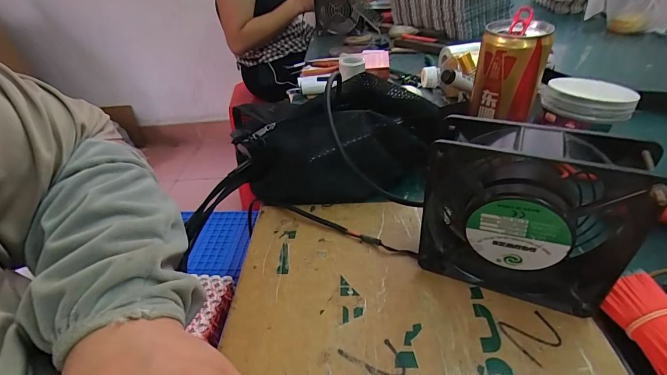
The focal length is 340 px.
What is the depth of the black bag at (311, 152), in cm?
38.1
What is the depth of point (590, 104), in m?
0.359
